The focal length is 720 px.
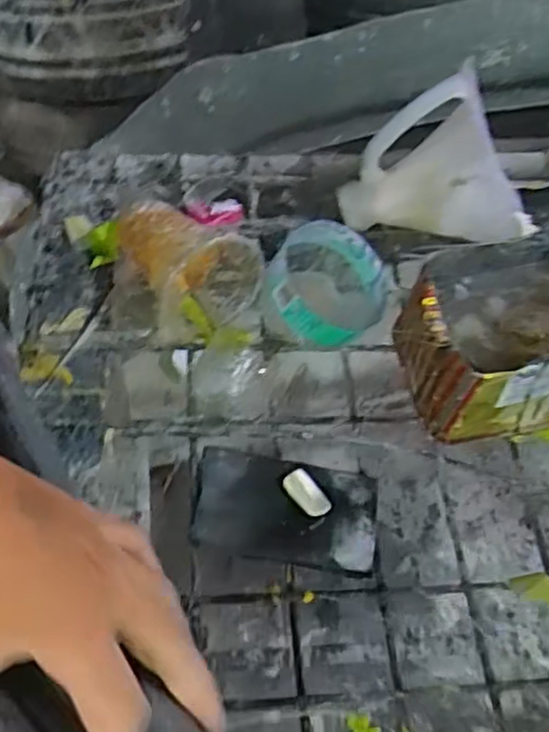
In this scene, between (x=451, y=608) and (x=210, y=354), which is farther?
(x=451, y=608)

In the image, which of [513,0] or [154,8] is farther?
[154,8]

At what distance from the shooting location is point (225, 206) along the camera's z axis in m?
0.559

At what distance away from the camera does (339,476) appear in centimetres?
46.0

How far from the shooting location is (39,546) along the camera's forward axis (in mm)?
253

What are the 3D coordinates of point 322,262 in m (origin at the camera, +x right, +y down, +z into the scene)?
(0.035, -0.076, 0.522)

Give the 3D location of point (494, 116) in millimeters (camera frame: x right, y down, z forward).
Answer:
(354, -401, 1148)

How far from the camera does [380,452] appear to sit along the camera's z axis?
4.113 ft

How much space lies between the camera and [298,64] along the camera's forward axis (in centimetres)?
102.2

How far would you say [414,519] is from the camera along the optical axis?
4.015 ft

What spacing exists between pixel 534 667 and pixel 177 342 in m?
0.873

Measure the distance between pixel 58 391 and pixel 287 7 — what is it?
841 millimetres

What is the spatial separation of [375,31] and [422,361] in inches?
28.19

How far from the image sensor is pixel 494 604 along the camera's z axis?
3.650 feet

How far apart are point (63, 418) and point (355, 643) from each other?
2.088ft

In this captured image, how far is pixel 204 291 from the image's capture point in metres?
0.522

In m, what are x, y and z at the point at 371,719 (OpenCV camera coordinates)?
(0.137, 0.502, 1.044)

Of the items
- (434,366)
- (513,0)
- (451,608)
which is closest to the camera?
(434,366)

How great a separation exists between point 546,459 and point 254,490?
92.6 centimetres

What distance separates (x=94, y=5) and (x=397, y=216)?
90.4 cm

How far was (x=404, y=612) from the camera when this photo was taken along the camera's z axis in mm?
1112

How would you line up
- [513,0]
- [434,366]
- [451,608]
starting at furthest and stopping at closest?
[451,608] → [513,0] → [434,366]

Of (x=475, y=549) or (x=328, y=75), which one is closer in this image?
(x=328, y=75)
